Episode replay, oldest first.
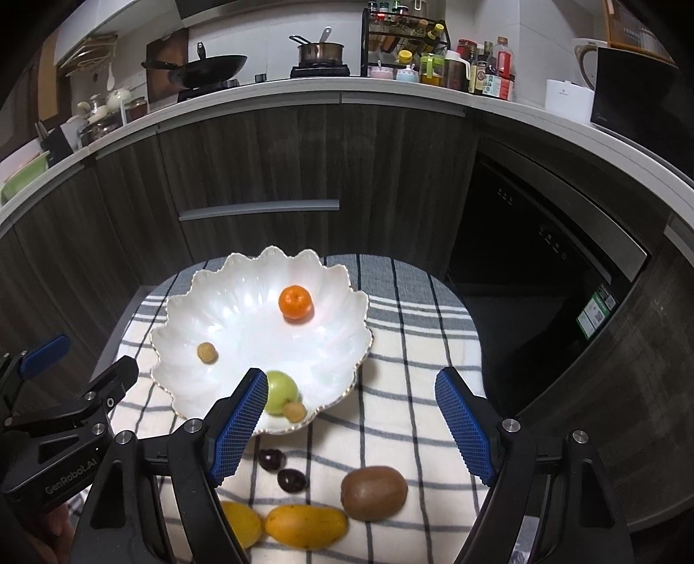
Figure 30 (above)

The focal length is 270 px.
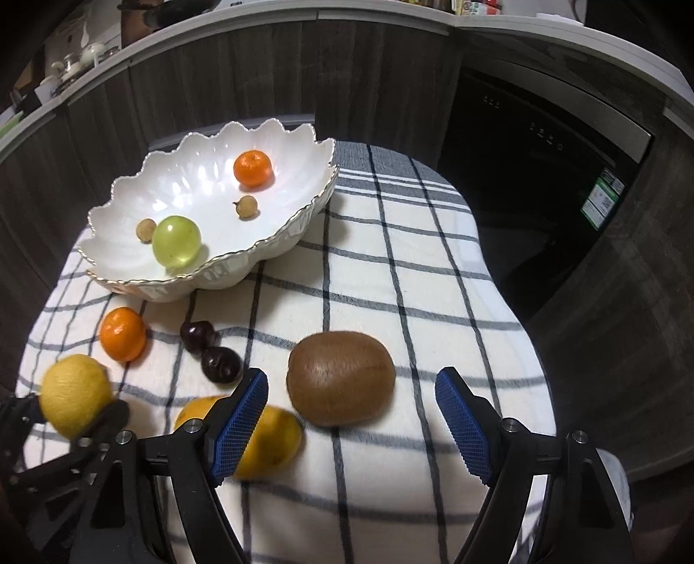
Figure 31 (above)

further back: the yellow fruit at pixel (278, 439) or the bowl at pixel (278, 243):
the bowl
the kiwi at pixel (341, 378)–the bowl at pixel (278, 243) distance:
0.10 m
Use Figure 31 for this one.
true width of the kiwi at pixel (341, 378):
0.06 m
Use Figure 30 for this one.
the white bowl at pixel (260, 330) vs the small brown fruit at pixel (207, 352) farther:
the white bowl
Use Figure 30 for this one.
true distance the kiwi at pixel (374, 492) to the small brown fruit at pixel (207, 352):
0.26 m
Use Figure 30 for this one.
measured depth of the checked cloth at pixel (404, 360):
0.35 m
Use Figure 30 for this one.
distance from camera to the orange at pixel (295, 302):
0.36 m
